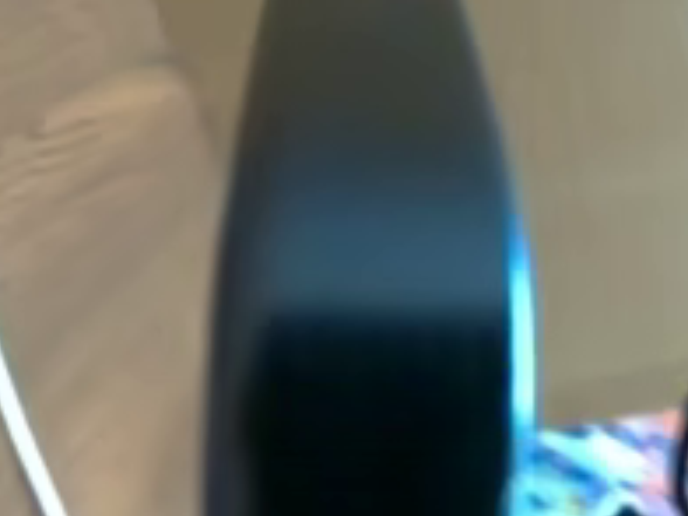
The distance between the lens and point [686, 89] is 92.2 cm.
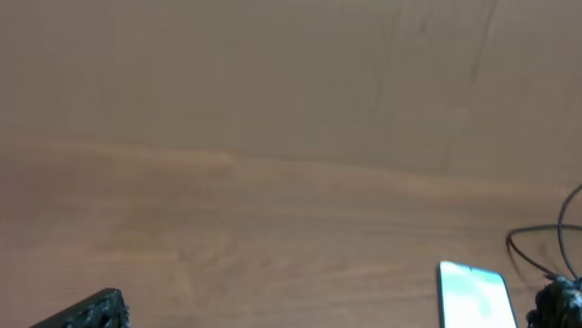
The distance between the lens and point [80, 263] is 41.2 cm.
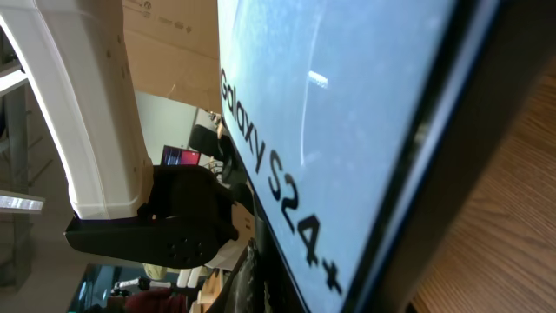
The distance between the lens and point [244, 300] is 5.9 cm.
